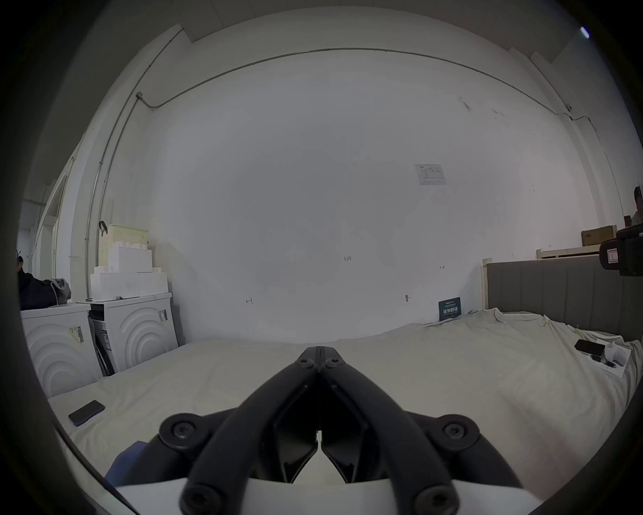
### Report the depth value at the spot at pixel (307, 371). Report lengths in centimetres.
about 8.1 centimetres

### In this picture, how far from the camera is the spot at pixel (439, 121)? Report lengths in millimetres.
about 1179 millimetres

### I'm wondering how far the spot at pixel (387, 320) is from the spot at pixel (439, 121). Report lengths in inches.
about 63.0 inches

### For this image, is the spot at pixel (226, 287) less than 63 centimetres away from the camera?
nope

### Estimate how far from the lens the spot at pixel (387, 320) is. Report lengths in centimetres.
about 111.8 centimetres

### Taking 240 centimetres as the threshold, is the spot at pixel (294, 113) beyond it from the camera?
nope

